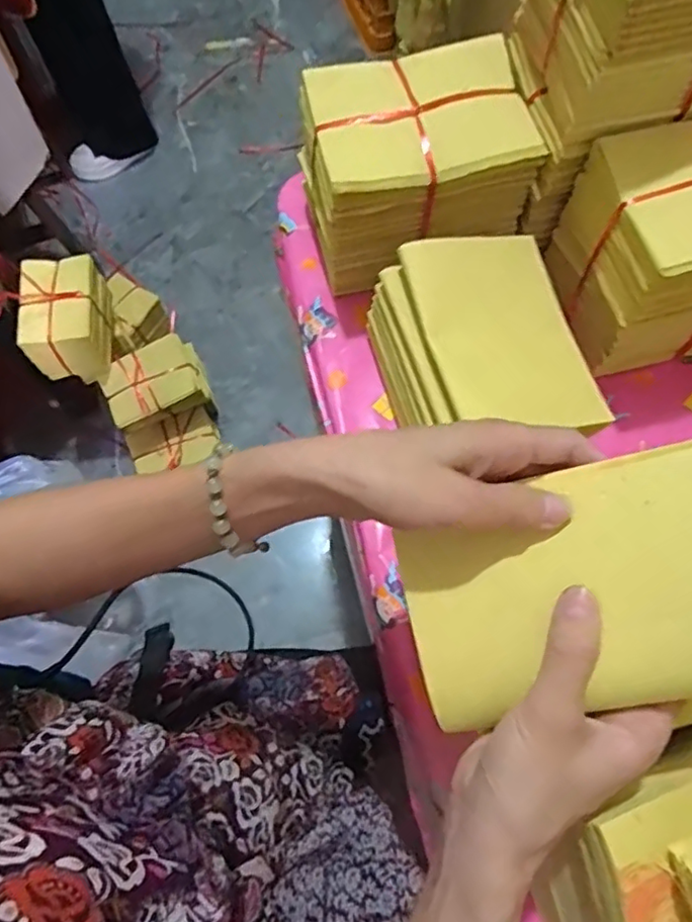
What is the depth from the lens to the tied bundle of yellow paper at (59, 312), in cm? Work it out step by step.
Edge pixels: (87, 254), (87, 384)
Actual size across the line of sight: about 22.9 cm
Apparent size = 384 - 254 = 130 px
Focal length: about 620 px
Distance from the camera = focal length * actual size / apparent size = 620 * 22.9 / 130 = 109.2 cm
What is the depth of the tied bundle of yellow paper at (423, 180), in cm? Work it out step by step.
Edge pixels: (306, 193), (546, 145)
Actual size across the line of sight: about 19.9 cm
Apparent size = sqrt((546 - 306)^2 + (193 - 145)^2) = 245 px
Distance from the camera = focal length * actual size / apparent size = 620 * 19.9 / 245 = 50.4 cm
